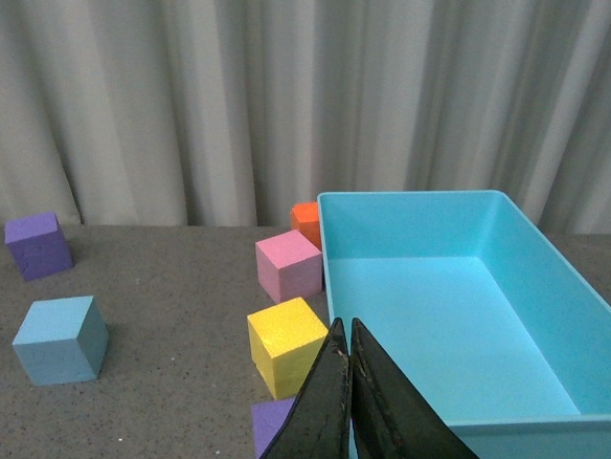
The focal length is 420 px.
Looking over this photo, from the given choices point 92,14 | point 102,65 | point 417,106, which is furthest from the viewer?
point 417,106

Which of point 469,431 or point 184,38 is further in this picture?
point 184,38

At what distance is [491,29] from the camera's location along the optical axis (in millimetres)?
541

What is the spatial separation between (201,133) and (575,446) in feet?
1.80

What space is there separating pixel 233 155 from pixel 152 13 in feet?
0.68

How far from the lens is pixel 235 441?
356mm

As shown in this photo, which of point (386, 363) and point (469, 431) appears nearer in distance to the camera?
point (386, 363)

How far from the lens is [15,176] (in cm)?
60.2

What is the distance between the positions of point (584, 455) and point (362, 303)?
25.8cm

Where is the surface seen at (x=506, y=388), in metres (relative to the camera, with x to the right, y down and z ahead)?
(0.196, 0.155, 0.402)

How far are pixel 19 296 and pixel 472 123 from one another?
0.66 meters

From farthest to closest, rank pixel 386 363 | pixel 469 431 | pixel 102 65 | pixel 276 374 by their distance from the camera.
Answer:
pixel 102 65 → pixel 276 374 → pixel 469 431 → pixel 386 363

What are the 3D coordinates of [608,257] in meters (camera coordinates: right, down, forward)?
(0.437, 0.040, 0.598)

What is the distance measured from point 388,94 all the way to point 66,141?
0.47 m

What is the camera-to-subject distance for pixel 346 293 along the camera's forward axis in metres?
0.52

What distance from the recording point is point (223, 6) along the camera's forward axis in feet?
1.67

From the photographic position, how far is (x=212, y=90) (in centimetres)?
56.2

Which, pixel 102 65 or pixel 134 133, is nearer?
pixel 102 65

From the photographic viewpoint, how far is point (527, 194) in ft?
2.13

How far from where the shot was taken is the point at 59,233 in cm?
53.5

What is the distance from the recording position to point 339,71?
1.946ft

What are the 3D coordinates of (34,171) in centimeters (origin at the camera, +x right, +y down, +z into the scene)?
(-39.7, -8.5, 60.2)

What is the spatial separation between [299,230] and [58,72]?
15.29 inches
